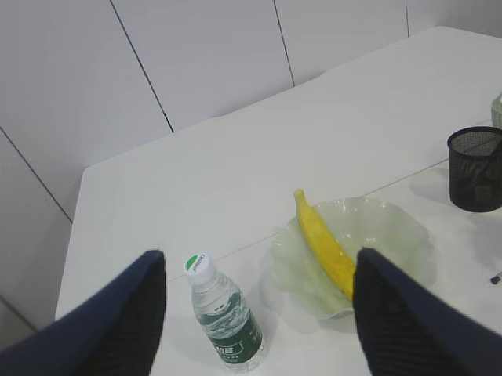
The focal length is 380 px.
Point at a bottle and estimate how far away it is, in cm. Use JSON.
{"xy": [223, 321], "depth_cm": 42.9}
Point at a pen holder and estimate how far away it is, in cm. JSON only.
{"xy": [476, 168], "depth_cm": 54.3}
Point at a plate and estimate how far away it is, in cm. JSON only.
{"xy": [400, 235], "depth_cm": 54.5}
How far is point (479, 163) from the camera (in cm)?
53.6
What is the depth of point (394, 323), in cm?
8.8
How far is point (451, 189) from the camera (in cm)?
60.3
